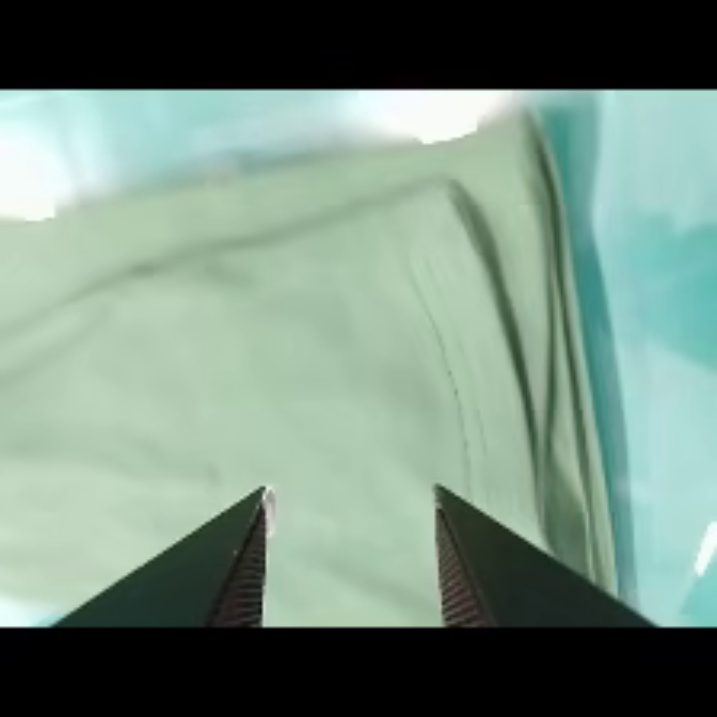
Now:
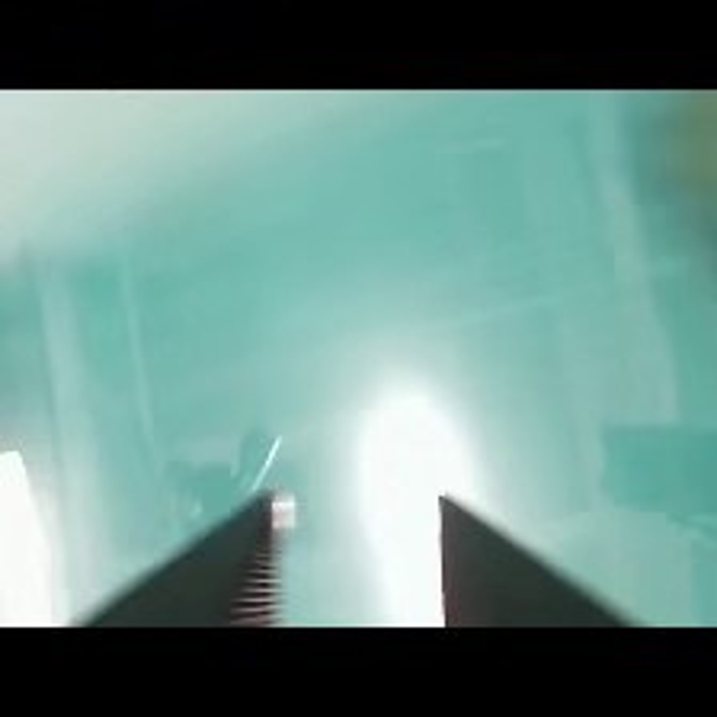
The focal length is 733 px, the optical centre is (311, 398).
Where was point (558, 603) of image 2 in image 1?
on the gripper
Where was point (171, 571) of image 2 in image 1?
on the gripper
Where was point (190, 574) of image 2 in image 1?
on the gripper
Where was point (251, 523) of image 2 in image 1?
on the gripper
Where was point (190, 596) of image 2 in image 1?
on the gripper
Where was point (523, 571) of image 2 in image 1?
on the gripper
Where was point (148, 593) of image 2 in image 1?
on the gripper
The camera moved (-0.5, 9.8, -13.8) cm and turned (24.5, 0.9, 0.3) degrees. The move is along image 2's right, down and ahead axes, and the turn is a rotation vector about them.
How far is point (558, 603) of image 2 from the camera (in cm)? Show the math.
Match in image 1: it moves with the camera, so can't triangulate
Estimated depth ~ 11.0 cm
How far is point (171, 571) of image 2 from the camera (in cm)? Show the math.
Match in image 1: it moves with the camera, so can't triangulate
Estimated depth ~ 12.6 cm
